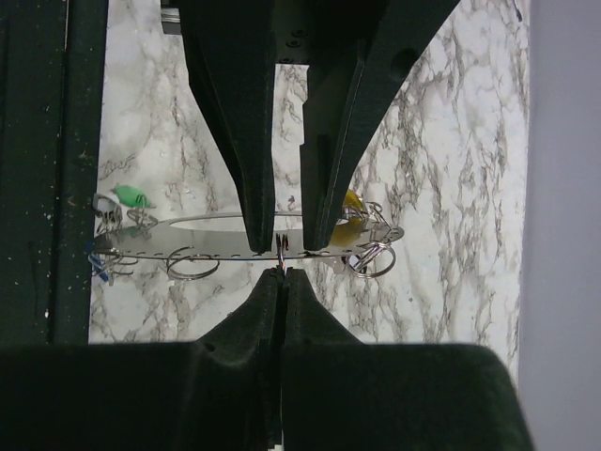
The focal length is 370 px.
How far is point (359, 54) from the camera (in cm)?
10.1
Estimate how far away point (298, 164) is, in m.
0.45
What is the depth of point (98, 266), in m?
0.34
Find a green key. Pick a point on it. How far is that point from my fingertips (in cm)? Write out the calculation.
Where the fingertips would meet: at (288, 276), depth ≈ 14.9 cm
Green key: at (130, 196), depth ≈ 36.1 cm
Ahead = object depth - fingertip depth = 36.1 - 14.9 = 21.2 cm
Right of the fingertips ≈ -16.5 cm
Down from the fingertips ≈ -5.0 cm
Total distance = sqrt(ahead^2 + right^2 + down^2) = sqrt(21.2^2 + (-16.5)^2 + (-5.0)^2) = 27.3 cm
